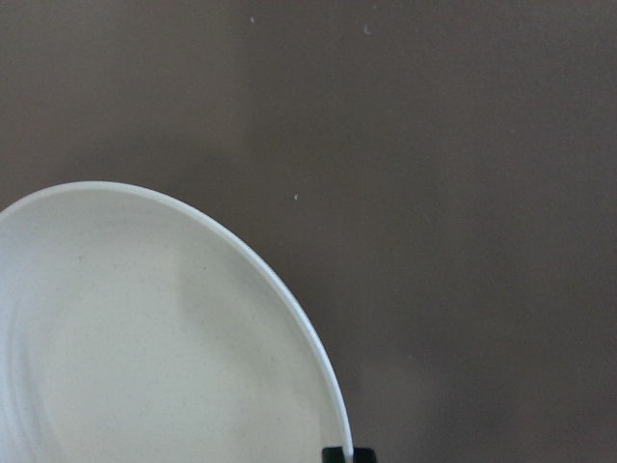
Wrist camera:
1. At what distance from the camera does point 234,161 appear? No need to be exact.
Roughly 0.20m from the viewpoint.
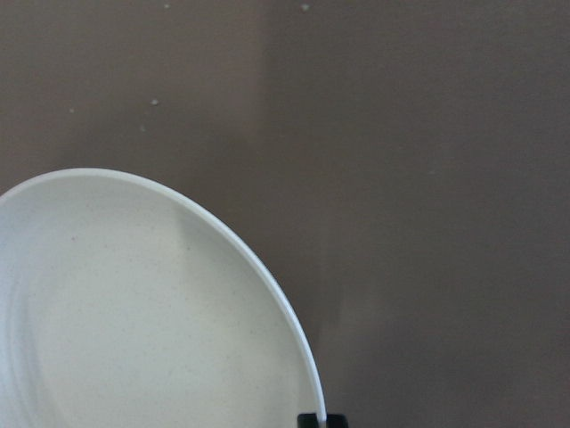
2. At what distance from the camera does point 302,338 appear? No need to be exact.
Roughly 0.18m from the viewpoint.
